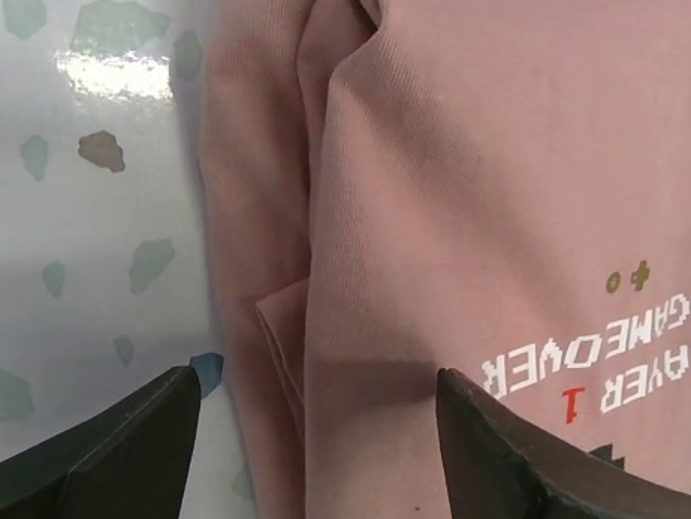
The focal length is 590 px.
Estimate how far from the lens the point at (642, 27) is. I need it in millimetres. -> 169 millimetres
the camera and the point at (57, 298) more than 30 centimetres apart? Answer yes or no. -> no
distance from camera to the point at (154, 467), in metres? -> 0.111 metres
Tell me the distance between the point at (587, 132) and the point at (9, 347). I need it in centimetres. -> 16.1 centimetres
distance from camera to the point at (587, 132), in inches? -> 6.5 inches
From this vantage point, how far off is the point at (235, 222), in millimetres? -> 151 millimetres
